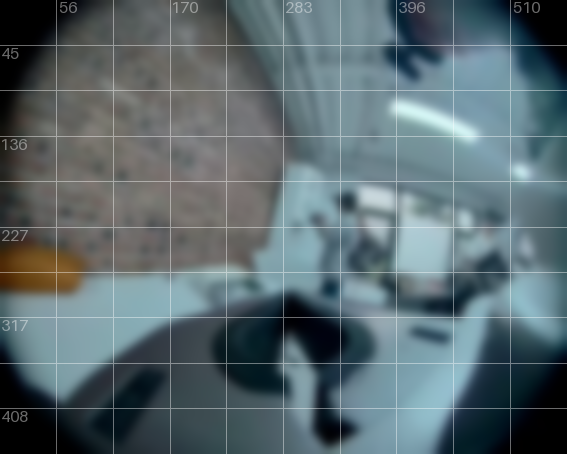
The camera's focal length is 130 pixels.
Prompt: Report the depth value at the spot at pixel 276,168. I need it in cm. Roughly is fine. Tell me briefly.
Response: The depth is 152 cm.

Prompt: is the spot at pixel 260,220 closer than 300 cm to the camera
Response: Yes.

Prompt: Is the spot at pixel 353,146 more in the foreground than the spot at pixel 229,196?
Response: No.

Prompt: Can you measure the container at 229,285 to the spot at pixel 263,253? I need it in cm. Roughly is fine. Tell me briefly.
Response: Looks like 53 cm.

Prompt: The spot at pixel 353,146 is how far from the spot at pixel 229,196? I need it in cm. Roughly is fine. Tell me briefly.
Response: They're about 256 cm apart.

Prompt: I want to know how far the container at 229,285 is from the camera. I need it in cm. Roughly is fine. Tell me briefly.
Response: About 59 cm.

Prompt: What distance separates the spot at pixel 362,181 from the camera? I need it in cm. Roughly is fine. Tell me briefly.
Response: Approximately 262 cm.

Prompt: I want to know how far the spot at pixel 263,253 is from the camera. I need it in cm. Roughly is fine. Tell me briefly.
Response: 111 cm.

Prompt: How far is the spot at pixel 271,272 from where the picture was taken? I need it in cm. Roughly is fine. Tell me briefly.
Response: Depth: 113 cm.

